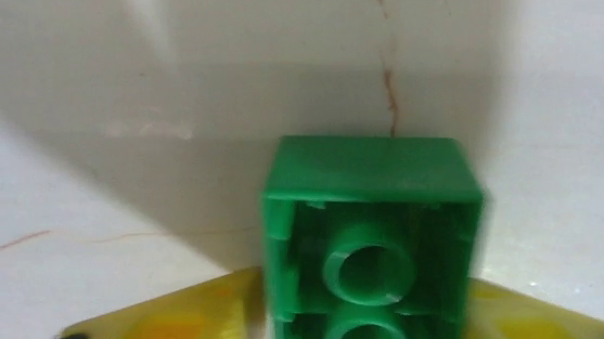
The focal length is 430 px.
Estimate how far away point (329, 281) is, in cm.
7.1
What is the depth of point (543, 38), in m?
0.072
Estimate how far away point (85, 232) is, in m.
0.089
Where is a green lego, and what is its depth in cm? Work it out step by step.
Pixel: (372, 218)
Edge pixels: (267, 268), (468, 268)
Size in the image = 468 − 267 = 201 px
Real size ≈ 3.2 cm
Depth = focal length × real size ÷ size in the image = 430 × 3.2 ÷ 201 = 6.8 cm
